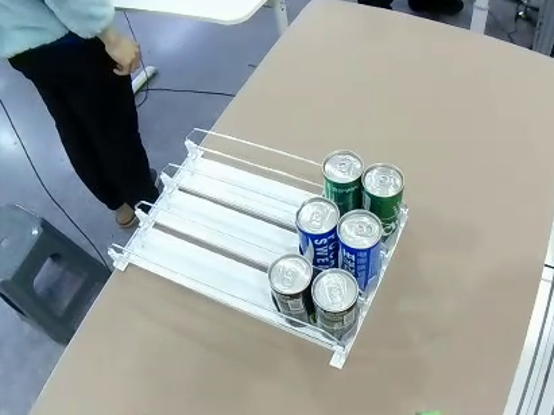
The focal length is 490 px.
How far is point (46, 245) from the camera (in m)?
1.420
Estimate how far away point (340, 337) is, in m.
0.596
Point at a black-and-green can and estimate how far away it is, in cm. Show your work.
Location: (341, 167)
Opposite edges: (324, 183), (360, 183)
Apparent size = 360 - 324 = 36 px
Actual size: about 4.5 cm
Depth = focal length * actual size / apparent size = 490 * 4.5 / 36 = 61.2 cm
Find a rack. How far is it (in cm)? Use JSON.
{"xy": [219, 225], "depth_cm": 72.9}
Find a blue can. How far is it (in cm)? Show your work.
Location: (317, 216)
Opposite edges: (298, 233), (336, 233)
Apparent size = 336 - 298 = 38 px
Actual size: about 4.3 cm
Depth = focal length * actual size / apparent size = 490 * 4.3 / 38 = 55.4 cm
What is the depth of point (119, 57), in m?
1.096
